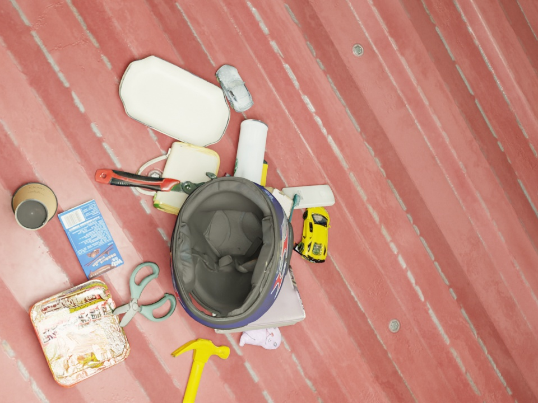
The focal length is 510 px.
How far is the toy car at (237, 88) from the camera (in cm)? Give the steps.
Opposite edges: (222, 65), (246, 110)
Physical span ≈ 12.4 cm
Span in pixels = √((246 − 222)² + (110 − 65)²) = 51 px
Depth = focal length × physical span / span in pixels = 510 × 12.4 / 51 = 124.0 cm
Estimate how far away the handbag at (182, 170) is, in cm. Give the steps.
Opposite edges: (154, 206), (212, 150)
Physical span ≈ 18.6 cm
Span in pixels = √((212 − 154)² + (206 − 150)²) = 81 px
Depth = focal length × physical span / span in pixels = 510 × 18.6 / 81 = 117.1 cm
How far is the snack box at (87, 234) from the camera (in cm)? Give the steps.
Opposite edges: (75, 206), (106, 272)
Physical span ≈ 15.7 cm
Span in pixels = √((106 − 75)² + (272 − 206)²) = 73 px
Depth = focal length × physical span / span in pixels = 510 × 15.7 / 73 = 109.7 cm
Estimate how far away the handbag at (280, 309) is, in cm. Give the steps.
Opposite edges: (217, 333), (292, 270)
Physical span ≈ 22.7 cm
Span in pixels = √((292 − 217)² + (333 − 270)²) = 98 px
Depth = focal length × physical span / span in pixels = 510 × 22.7 / 98 = 118.1 cm
